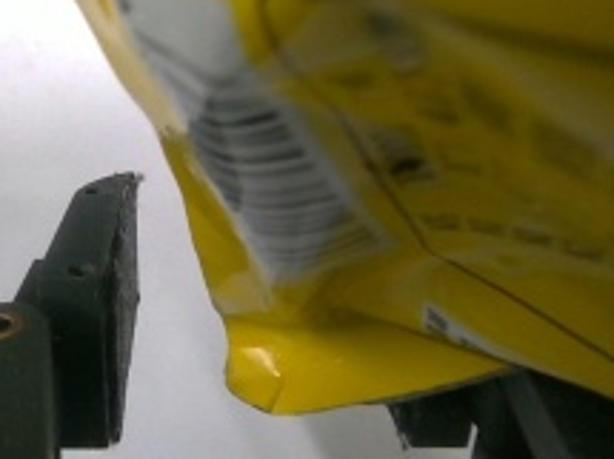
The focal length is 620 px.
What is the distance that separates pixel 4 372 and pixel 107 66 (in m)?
0.181

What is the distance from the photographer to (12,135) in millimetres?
200

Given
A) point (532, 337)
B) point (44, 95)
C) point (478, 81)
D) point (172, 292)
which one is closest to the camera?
point (478, 81)

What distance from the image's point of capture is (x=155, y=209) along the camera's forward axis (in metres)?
0.184

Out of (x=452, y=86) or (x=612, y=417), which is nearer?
(x=452, y=86)

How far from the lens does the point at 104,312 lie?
7.5 centimetres

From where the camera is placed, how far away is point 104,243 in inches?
3.27

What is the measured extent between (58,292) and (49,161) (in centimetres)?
13.6

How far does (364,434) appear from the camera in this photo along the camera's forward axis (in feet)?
0.495

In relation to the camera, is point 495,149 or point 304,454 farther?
point 304,454

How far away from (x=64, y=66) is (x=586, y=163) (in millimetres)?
213

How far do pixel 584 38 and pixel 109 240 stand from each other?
6.5 centimetres

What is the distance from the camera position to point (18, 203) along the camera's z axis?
0.607 ft

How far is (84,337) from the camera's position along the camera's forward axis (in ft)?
0.237

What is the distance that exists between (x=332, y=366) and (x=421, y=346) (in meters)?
0.010

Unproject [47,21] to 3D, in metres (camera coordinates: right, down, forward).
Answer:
(-0.104, -0.084, 0.233)

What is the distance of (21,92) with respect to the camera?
0.212 metres

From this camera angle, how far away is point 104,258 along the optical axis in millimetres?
80

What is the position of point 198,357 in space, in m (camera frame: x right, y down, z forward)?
(-0.028, 0.033, 0.160)

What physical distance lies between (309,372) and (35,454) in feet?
0.110

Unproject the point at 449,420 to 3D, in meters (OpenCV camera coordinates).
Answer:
(0.017, 0.023, 0.081)

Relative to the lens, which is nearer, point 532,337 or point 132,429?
point 532,337

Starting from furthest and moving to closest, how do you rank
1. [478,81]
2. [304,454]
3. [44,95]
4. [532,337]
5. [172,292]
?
[44,95]
[172,292]
[304,454]
[532,337]
[478,81]
